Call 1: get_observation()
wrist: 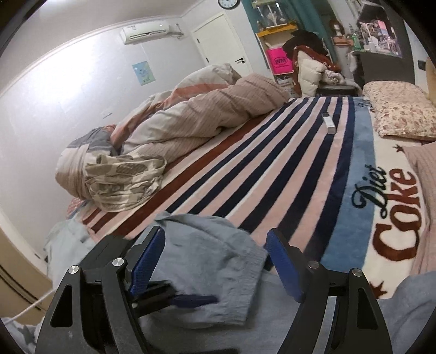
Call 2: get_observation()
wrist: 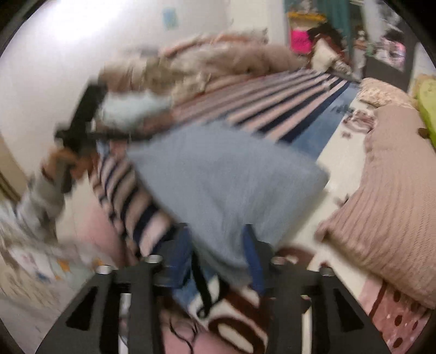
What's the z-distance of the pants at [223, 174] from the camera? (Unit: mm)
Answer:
Approximately 234 millimetres.
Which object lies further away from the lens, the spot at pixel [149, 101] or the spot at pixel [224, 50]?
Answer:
The more distant is the spot at pixel [224, 50].
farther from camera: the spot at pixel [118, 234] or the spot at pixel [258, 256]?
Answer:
Farther: the spot at pixel [118, 234]
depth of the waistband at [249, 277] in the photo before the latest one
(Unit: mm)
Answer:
196 millimetres, roughly.
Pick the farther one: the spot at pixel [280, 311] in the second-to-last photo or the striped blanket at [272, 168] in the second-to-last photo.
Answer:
The striped blanket at [272, 168] in the second-to-last photo is farther.
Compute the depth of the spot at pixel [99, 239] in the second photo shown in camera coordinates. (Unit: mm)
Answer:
It's roughly 379 millimetres from the lens.
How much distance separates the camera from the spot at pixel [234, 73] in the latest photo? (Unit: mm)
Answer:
The spot at pixel [234, 73] in the latest photo sits about 797 millimetres away.
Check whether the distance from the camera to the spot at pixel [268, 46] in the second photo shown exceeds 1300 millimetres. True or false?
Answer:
False
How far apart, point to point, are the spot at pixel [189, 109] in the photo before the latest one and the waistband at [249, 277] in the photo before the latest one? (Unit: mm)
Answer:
It's about 618 millimetres.
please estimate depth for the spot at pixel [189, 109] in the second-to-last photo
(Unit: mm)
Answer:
Close to 618 millimetres.
